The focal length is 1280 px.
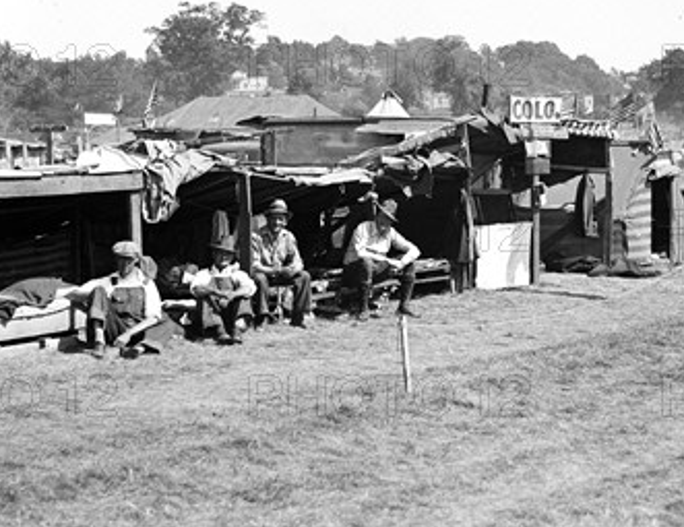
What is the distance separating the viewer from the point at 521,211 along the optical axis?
2038 centimetres

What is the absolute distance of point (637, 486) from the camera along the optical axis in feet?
26.3

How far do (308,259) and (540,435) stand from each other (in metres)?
9.29

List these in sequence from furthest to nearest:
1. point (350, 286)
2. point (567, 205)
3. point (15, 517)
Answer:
point (567, 205)
point (350, 286)
point (15, 517)

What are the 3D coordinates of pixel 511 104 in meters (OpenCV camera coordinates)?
(2.43, -2.28, 18.26)

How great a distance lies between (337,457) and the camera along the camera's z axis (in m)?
8.87

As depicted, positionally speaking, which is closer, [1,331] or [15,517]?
[15,517]

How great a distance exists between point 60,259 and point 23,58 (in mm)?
58188

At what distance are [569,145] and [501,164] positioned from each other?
1675mm

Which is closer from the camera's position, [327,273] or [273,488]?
[273,488]

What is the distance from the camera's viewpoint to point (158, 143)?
15.5 m

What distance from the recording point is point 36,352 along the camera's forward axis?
1346 centimetres

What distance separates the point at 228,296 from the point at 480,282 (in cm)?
557

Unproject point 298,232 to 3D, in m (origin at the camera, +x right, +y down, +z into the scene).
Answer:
(-0.63, -0.45, 18.81)

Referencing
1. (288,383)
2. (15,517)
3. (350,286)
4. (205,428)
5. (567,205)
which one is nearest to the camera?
(15,517)

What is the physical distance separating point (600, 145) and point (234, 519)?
14358 millimetres

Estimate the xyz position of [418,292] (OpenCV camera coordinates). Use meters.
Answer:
(1.08, 0.41, 18.09)

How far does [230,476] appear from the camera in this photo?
27.7ft

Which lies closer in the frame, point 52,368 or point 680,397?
point 680,397

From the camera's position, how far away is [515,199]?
21926mm

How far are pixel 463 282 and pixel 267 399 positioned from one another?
7903 mm

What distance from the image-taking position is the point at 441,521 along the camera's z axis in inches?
293

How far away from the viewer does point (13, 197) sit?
43.6ft
